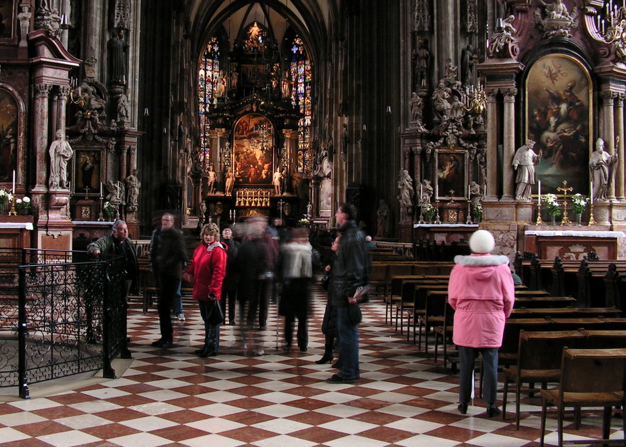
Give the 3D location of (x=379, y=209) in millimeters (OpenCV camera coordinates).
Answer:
(2845, -582, 29369)

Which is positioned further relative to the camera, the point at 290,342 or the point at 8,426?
the point at 290,342

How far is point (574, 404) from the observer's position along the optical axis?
4.91 metres

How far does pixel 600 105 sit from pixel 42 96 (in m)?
12.4

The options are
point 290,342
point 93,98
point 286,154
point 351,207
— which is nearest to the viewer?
point 351,207

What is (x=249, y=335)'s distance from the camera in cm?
889

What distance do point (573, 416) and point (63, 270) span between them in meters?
5.34

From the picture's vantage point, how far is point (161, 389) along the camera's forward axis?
687 centimetres

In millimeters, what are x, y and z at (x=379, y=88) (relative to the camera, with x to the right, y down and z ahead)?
(3169, -6449, 33090)

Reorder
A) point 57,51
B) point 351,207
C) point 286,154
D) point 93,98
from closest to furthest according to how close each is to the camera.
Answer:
point 351,207 < point 57,51 < point 93,98 < point 286,154

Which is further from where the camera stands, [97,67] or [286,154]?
[286,154]

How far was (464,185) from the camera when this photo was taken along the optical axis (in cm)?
2441

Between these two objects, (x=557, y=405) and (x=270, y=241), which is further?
(x=270, y=241)

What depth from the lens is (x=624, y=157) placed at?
20483 millimetres

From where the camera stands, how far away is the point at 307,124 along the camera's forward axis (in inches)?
2430

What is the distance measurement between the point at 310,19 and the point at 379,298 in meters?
43.0

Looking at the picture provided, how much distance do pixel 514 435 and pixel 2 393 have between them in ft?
15.4

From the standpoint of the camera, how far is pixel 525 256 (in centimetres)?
1353

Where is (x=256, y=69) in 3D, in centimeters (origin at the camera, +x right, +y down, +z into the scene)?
(-477, -1289, 5807)

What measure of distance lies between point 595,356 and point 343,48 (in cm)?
3881

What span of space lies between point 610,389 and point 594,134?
41.2 feet

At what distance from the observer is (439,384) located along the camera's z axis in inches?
287

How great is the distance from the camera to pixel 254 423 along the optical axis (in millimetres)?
5716
